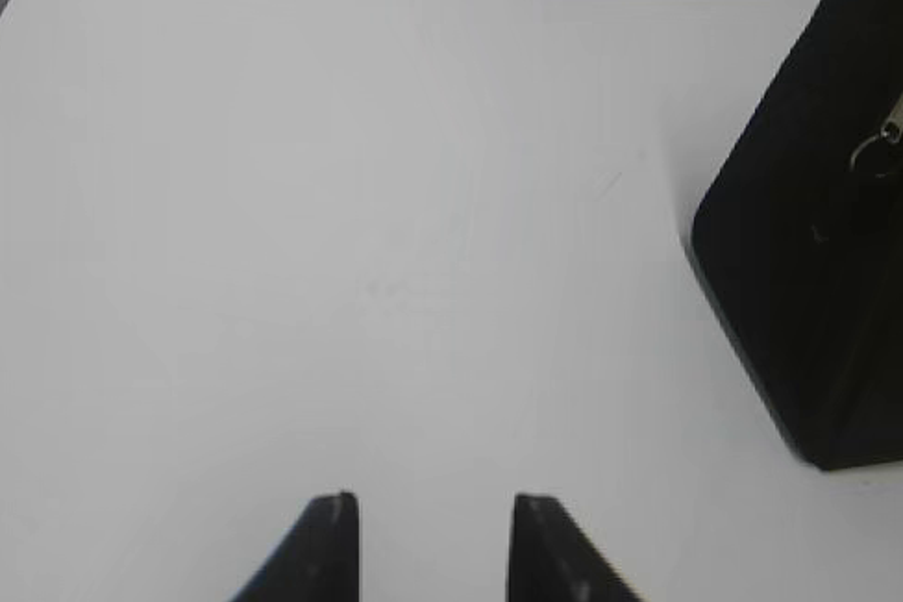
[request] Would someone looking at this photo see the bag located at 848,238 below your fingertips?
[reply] no
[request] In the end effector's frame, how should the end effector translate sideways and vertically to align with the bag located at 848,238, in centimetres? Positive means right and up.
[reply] [16.3, -2.5]
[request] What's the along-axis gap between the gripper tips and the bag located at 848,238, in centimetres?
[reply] 24.1
